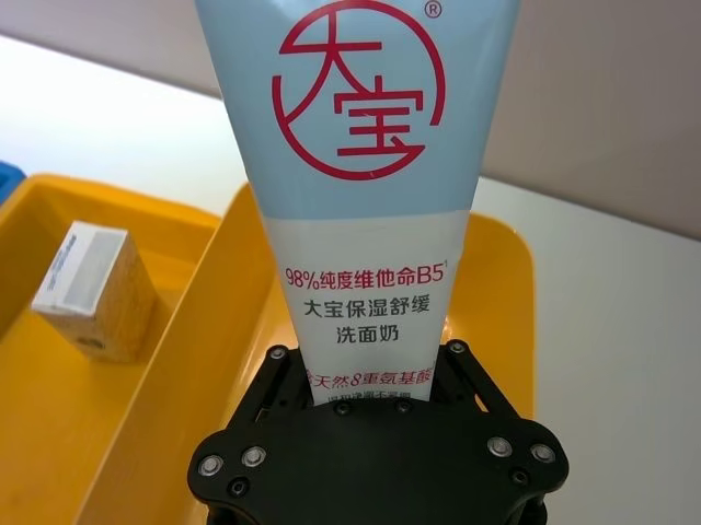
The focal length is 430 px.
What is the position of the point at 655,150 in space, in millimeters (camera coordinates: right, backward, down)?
(281, -394, -103)

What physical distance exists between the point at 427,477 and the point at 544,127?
39.6cm

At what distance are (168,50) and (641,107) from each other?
47.8 centimetres

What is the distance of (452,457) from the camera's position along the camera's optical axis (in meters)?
0.106

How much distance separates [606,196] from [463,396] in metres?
0.417

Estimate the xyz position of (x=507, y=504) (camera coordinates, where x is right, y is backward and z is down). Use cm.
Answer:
(3.4, -9.5, 5.4)

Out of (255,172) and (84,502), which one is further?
(84,502)

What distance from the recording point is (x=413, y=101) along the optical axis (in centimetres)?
7.7

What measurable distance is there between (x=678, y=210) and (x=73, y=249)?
54.5 cm

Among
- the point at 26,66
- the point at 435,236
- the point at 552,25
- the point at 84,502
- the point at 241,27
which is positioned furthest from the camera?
the point at 26,66

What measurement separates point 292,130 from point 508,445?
92 millimetres

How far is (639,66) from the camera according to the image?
0.336 metres

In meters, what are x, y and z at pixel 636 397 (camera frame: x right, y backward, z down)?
(0.240, -0.359, 0.115)

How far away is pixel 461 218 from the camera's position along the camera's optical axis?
0.307 ft

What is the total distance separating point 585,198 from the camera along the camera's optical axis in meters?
0.469

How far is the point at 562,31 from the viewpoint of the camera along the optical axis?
331 millimetres

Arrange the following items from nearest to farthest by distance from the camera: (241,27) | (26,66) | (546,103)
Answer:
(241,27) < (546,103) < (26,66)

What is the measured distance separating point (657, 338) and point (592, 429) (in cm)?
11.7

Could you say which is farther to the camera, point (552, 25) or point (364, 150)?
point (552, 25)

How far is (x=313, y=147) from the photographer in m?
0.081

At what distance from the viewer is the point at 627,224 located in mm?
451

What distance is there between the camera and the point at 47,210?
13.49 inches
